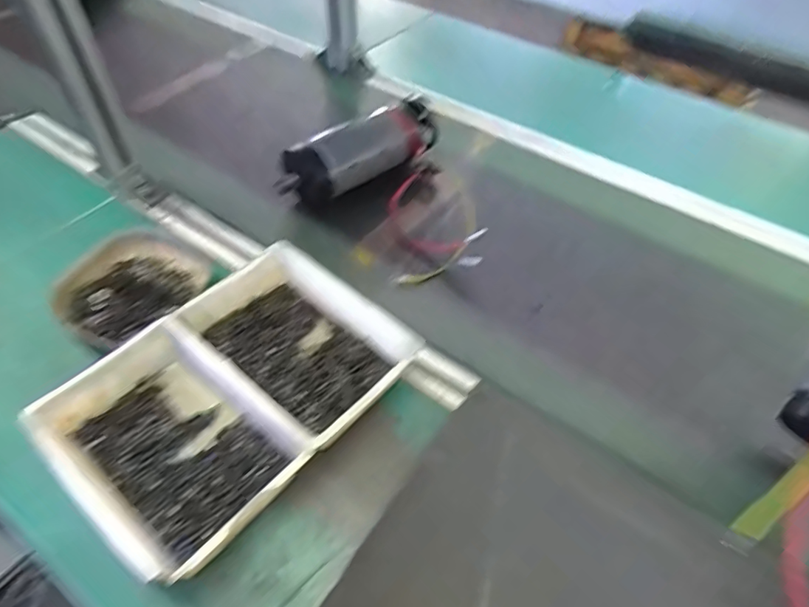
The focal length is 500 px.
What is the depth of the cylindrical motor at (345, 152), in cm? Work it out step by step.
Edge pixels: (278, 190), (431, 114)
Physical span ≈ 23.2 cm
Span in the image = √((431 - 278)² + (190 - 114)²) = 171 px
Depth = focal length · physical span / span in the image = 500 · 23.2 / 171 = 67.8 cm
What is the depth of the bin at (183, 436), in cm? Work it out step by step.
Edge pixels: (77, 374), (234, 538)
Physical span ≈ 19.3 cm
Span in the image = √((234 - 77)² + (538 - 374)²) = 227 px
Depth = focal length · physical span / span in the image = 500 · 19.3 / 227 = 42.5 cm
